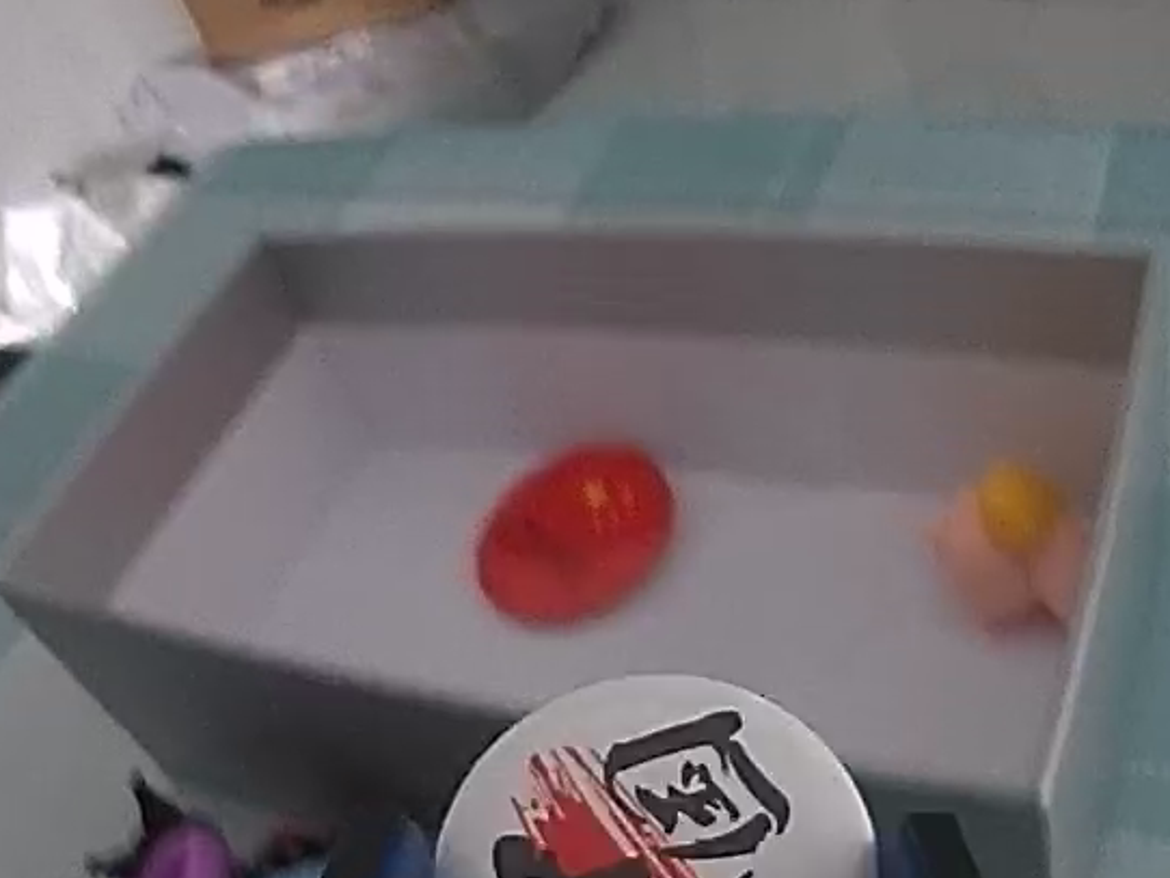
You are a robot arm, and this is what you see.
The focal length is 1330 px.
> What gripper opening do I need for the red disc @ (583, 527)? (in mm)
Close to 42 millimeters.
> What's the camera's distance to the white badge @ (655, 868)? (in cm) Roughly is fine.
Depth: 12 centimeters.
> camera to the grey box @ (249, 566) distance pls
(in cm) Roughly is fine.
About 27 centimeters from the camera.
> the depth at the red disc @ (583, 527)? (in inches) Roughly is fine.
Close to 10 inches.
